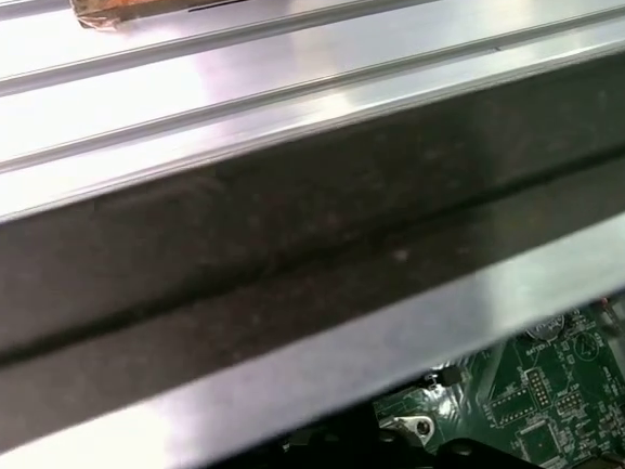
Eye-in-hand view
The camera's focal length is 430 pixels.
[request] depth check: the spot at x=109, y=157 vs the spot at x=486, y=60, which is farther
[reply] The spot at x=486, y=60.
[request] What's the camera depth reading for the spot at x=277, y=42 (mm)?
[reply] 226 millimeters.
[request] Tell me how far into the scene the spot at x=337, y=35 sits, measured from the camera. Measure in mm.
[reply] 232 millimeters.
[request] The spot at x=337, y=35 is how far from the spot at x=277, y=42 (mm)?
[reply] 33 millimeters.
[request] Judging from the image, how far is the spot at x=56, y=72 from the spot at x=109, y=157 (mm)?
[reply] 50 millimeters.
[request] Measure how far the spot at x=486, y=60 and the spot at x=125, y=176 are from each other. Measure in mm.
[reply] 205 millimeters.
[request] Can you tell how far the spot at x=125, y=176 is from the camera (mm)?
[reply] 202 millimeters.
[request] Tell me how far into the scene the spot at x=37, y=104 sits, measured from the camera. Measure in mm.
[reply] 203 millimeters.
